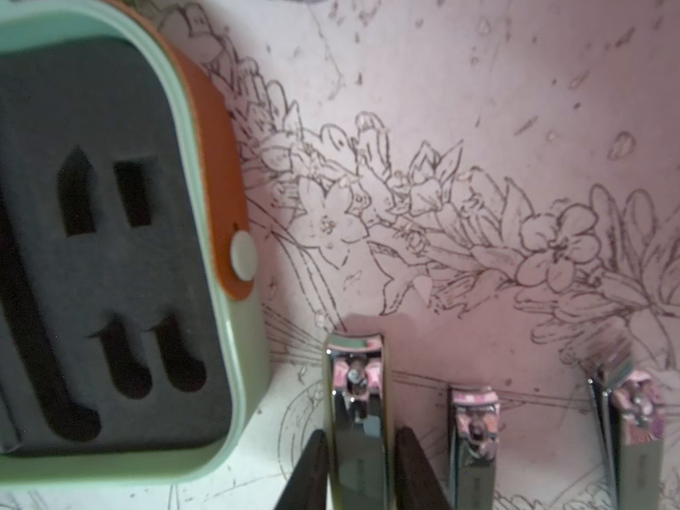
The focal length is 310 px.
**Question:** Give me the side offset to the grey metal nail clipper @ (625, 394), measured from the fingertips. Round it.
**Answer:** Something like 0.07 m right.

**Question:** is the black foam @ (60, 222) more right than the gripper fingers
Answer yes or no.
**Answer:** no

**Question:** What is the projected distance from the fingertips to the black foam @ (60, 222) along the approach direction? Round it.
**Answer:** Around 0.01 m forward.

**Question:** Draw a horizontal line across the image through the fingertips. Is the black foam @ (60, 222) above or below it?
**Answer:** In the image, the black foam @ (60, 222) is above the fingertips.

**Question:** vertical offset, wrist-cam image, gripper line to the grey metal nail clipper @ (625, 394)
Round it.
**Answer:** Shift 0.03 m up to line up.

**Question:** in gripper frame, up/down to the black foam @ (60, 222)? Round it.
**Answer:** Jog 0.06 m up.

